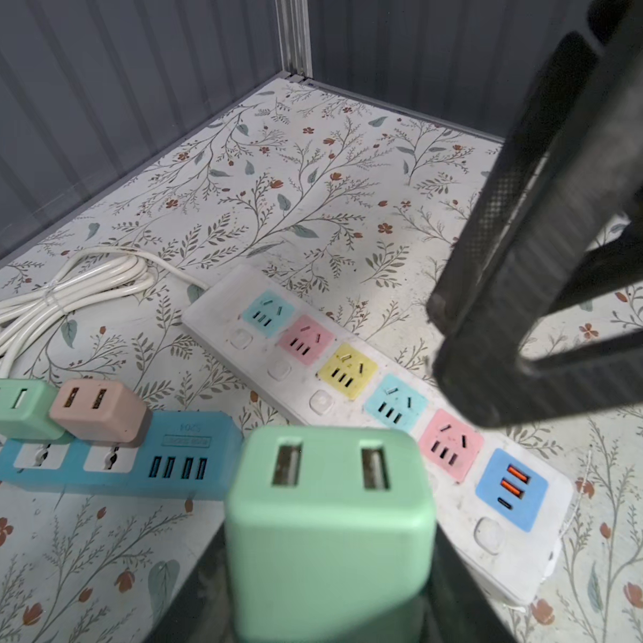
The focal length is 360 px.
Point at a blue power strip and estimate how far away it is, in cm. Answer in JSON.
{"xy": [188, 454], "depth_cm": 24.3}
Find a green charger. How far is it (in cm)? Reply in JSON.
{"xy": [331, 510], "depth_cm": 6.6}
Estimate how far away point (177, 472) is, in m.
0.237
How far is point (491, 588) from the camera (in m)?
0.203
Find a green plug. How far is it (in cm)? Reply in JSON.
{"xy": [9, 409], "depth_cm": 21.6}
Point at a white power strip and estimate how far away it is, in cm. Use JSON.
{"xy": [256, 327], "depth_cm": 29.5}
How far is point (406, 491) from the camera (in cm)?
7.0
